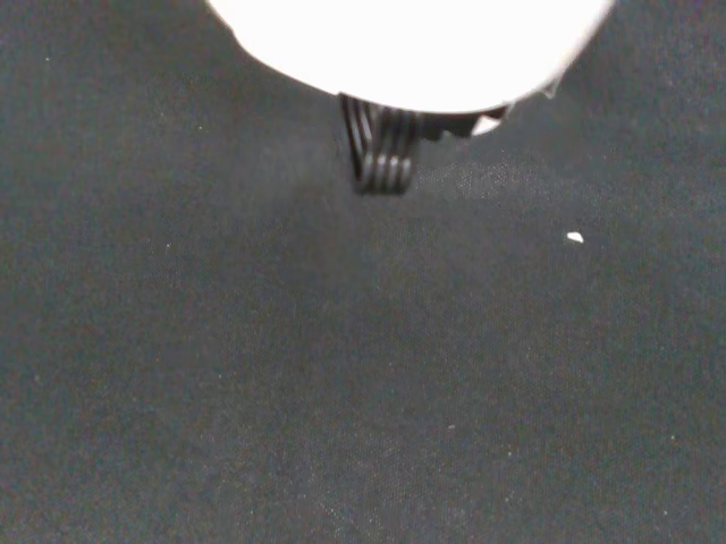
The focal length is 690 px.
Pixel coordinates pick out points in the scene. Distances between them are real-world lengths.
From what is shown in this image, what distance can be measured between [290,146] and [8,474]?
111 millimetres

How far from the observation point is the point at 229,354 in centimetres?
17.9

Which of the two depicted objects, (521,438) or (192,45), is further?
(192,45)

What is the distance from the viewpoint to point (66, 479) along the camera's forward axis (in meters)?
0.174

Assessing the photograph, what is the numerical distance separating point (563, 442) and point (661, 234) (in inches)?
2.35

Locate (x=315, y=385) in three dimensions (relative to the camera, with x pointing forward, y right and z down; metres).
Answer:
(0.176, -0.013, 0.029)

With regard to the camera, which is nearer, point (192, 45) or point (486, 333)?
point (486, 333)

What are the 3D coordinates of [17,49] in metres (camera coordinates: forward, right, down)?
(0.204, -0.102, -0.066)

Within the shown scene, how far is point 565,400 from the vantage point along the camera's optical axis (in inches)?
6.76

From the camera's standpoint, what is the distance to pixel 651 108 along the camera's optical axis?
0.618 ft

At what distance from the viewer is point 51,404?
17.9cm

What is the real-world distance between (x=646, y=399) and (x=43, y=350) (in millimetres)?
153

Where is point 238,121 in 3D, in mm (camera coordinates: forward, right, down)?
(195, -36, -43)

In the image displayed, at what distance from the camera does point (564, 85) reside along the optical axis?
19.1 cm

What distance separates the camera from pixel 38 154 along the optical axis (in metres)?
0.196

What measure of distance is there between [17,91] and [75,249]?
0.052 m

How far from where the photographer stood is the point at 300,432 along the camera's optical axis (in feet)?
0.569

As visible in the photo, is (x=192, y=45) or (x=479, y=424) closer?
(x=479, y=424)

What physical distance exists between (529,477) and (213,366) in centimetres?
8.3

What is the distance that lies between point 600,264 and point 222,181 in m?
0.103

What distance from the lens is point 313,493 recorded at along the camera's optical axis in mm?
170
